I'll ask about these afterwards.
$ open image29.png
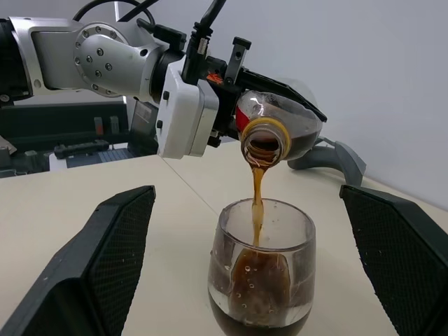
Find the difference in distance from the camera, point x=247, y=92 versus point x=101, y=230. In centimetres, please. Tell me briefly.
About 12.9 cm further away.
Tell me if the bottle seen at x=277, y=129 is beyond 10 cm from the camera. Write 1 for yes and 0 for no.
1
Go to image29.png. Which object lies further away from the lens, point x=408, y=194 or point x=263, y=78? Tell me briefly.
Point x=408, y=194 is farther.
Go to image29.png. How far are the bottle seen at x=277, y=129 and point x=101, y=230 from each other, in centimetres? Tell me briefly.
Straight line: 12.2 cm.
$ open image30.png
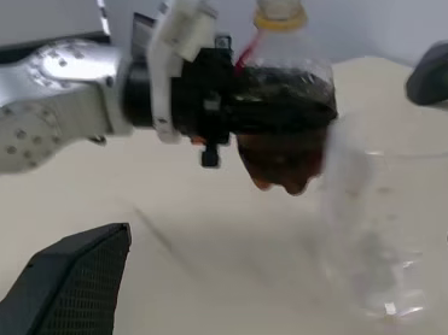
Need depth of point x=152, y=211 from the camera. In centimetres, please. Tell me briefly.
Around 47.6 cm.
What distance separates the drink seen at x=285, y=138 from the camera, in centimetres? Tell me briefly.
Roughly 30.9 cm from the viewpoint.
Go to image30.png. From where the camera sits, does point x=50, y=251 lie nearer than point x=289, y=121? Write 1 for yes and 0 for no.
1
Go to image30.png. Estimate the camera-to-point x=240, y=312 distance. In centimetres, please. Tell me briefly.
34.8 cm.
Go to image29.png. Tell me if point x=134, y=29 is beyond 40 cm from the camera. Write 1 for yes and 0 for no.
0
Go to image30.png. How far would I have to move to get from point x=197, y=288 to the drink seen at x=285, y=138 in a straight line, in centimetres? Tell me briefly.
~14.6 cm
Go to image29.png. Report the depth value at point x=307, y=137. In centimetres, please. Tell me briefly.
18.6 cm, roughly.
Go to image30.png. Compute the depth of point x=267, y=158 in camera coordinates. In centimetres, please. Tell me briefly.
It's 32.0 cm away.
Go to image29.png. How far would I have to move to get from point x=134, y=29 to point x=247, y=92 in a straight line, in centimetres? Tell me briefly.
They're about 10.6 cm apart.
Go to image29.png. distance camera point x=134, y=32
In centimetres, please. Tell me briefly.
Approximately 21.2 cm.
